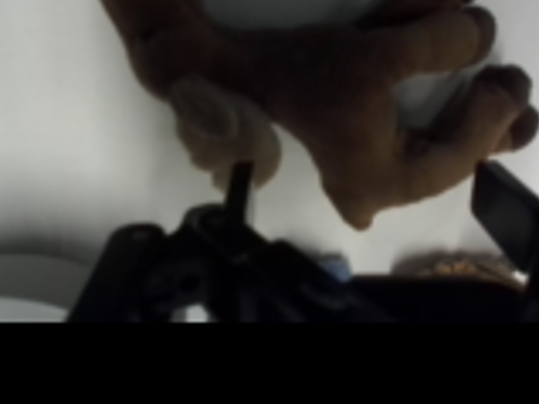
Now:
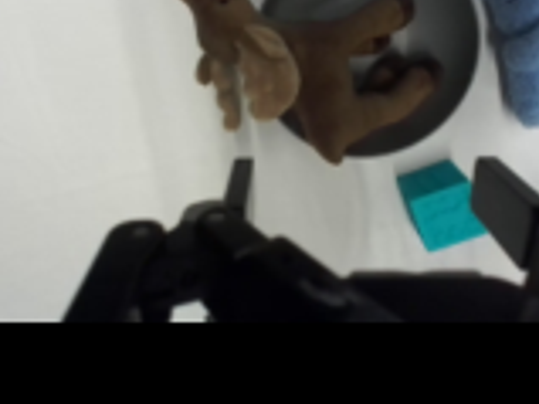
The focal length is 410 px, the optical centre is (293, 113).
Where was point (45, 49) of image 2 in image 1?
out of view
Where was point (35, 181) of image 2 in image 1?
out of view
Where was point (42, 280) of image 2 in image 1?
out of view
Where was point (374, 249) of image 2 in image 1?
out of view
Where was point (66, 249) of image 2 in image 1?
out of view
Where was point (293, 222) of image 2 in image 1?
out of view
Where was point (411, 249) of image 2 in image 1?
out of view
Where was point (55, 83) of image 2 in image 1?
out of view
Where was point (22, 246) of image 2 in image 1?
out of view
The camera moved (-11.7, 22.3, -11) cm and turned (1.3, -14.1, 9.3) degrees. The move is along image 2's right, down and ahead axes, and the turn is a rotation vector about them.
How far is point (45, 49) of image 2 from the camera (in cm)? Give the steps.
Match in image 1: out of view, so can't triangulate
Depth by eye ≈ 38.0 cm
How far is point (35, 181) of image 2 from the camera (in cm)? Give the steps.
Match in image 1: out of view, so can't triangulate
Depth by eye ≈ 41.4 cm
